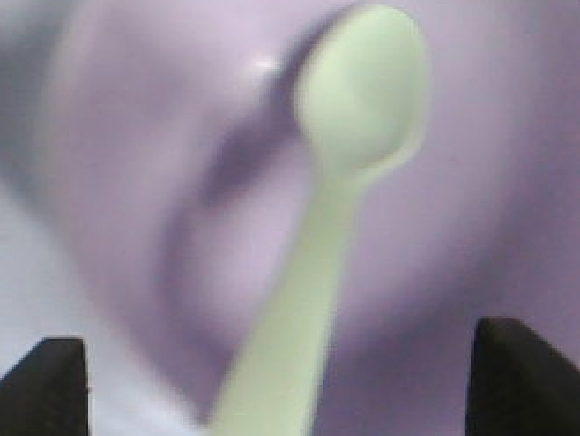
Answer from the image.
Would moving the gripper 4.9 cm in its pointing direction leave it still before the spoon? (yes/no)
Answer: Yes.
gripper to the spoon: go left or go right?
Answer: Right.
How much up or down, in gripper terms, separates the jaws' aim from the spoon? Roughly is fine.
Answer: Up: 1 cm.
